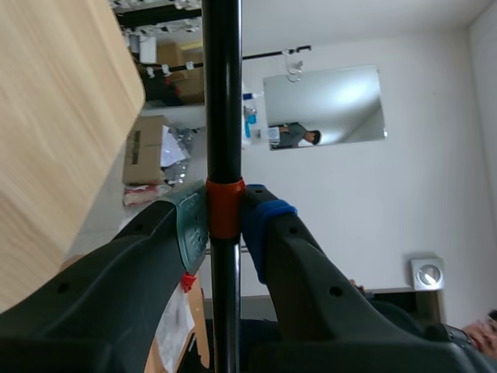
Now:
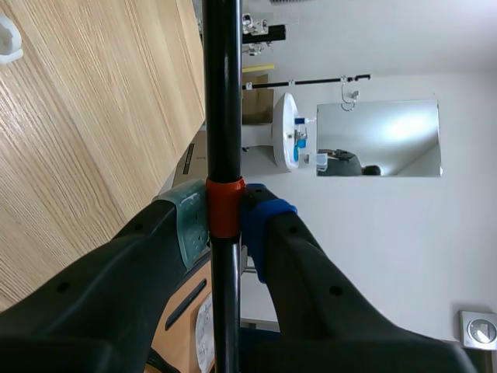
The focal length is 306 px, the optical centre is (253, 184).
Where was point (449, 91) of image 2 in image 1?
[387, 55]
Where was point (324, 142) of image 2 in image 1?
[274, 115]
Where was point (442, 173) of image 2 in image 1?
[386, 135]
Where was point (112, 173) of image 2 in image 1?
[27, 199]
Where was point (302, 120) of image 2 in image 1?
[249, 95]
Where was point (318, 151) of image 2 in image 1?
[269, 126]
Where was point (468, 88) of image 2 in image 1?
[404, 51]
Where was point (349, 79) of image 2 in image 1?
[290, 51]
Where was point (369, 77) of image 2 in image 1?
[309, 48]
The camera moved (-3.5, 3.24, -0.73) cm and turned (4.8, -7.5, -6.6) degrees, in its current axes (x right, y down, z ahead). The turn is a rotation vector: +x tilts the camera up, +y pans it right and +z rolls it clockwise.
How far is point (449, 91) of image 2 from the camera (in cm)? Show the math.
In image 1: (387, 55)
Lens distortion: small
With the camera's turn undone = (387, 55) rotated by (-4.8, 7.5, 6.6) degrees = (446, 95)
Shift in y = 95 - 91 = 4 px, too small to triangulate
Depth by eye ~ 229.9 cm
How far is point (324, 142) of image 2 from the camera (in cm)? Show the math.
In image 1: (274, 115)
Lens distortion: small
With the camera's turn undone = (274, 115) rotated by (-4.8, 7.5, 6.6) degrees = (321, 146)
Shift in y = 146 - 142 = 4 px, too small to triangulate
Depth by eye ~ 255.1 cm
